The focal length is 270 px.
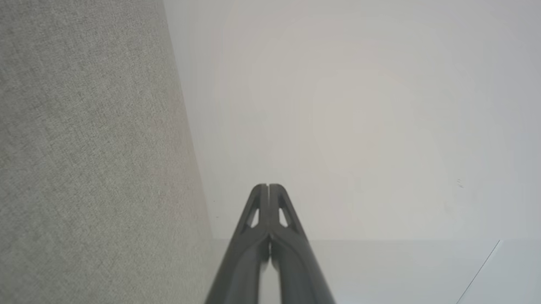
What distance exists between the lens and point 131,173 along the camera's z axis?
228mm

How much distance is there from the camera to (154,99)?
276mm

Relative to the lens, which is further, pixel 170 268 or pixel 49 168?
pixel 170 268

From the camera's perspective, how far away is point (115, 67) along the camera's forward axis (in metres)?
0.208

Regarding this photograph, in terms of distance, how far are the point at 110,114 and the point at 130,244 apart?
0.364ft

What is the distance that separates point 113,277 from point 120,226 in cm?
3.8

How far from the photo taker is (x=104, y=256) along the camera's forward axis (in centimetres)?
19.3

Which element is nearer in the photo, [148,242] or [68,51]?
[68,51]

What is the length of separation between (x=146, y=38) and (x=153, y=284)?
0.246 m

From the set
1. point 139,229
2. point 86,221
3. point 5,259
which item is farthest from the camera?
point 139,229

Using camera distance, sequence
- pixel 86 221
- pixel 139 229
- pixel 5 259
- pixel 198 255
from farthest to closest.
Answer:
1. pixel 198 255
2. pixel 139 229
3. pixel 86 221
4. pixel 5 259

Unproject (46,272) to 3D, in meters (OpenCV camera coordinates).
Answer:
(-0.126, 0.068, 0.146)

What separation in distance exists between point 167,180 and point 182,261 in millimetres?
115

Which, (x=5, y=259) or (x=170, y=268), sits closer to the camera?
(x=5, y=259)

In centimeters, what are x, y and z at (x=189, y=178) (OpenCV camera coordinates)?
(-11.4, 3.7, 37.7)

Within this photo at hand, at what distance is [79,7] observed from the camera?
0.170 metres

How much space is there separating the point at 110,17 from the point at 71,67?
0.219 ft

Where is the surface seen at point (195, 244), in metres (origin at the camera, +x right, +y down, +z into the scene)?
(-0.114, 0.139, 0.402)

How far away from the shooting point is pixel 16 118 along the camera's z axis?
129mm

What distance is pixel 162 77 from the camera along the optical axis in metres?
0.299

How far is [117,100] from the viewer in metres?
0.210

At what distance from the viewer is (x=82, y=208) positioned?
172mm

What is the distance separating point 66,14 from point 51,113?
0.066 meters
